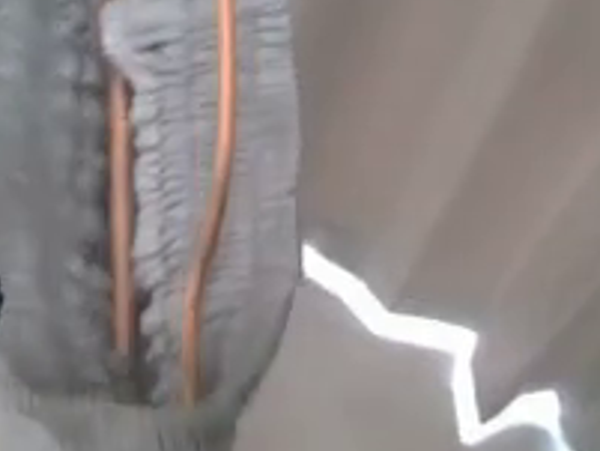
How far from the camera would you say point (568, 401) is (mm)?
1277 mm

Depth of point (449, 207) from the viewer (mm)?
1147 mm

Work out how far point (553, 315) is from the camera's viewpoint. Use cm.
114.7 cm

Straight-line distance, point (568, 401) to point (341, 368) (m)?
0.305 m

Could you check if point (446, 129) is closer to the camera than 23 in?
no

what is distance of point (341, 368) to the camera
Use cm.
127.9 cm

